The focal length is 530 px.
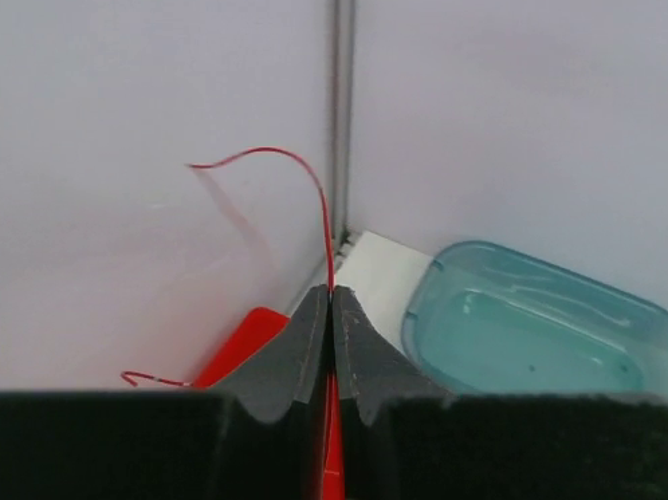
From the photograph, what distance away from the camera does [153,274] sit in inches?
20.66

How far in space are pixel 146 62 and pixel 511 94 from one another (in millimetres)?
407

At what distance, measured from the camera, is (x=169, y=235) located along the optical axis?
52.3cm

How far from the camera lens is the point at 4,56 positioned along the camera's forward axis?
1.019 ft

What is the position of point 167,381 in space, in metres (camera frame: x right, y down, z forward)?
(-0.197, 0.155, 0.624)

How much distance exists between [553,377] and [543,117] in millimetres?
363

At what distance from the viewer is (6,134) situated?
1.085 feet

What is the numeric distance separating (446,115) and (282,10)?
250 millimetres

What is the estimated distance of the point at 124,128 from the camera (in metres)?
0.416

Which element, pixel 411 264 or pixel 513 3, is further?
pixel 411 264

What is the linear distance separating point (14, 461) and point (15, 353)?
0.441 m

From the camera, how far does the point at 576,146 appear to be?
61.5cm

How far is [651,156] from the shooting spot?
22.77 inches

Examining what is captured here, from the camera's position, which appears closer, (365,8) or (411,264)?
(365,8)

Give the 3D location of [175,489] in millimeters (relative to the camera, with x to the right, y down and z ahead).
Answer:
(-9, 14, 30)

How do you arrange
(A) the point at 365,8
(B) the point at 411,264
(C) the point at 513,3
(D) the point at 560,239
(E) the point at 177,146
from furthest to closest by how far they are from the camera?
(B) the point at 411,264
(D) the point at 560,239
(A) the point at 365,8
(C) the point at 513,3
(E) the point at 177,146

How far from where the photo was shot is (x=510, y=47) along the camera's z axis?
569 millimetres

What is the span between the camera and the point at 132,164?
0.440 m

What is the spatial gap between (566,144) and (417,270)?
32.1cm

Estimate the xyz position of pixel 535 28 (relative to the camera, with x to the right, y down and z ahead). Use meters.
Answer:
(0.212, -0.232, 0.541)

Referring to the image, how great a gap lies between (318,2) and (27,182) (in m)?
0.389

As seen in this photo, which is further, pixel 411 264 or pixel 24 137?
pixel 411 264

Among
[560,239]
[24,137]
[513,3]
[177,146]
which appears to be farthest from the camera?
[560,239]
